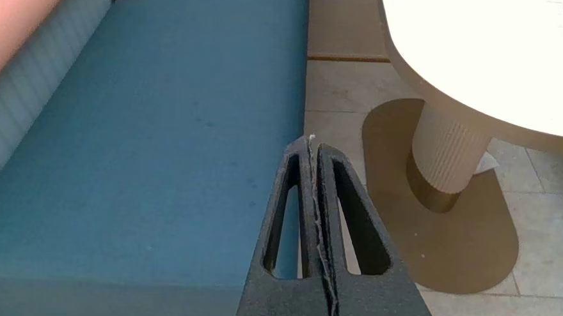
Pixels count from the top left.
[INFO] depth at point <431, 81>: 37.9 centimetres.
[INFO] the bench @ <150, 127> camera range: 77.2 centimetres.
[INFO] larger camera distance point <156, 59> or point <368, 37>: Point <368, 37>.
[INFO] point <229, 13> z-depth: 105.1 centimetres.
[INFO] viewer distance to point <318, 120>: 151.2 centimetres.
[INFO] real distance point <27, 175> to the bench @ <150, 127>: 22.2 centimetres.
[INFO] point <27, 175> observed depth: 69.9 centimetres.
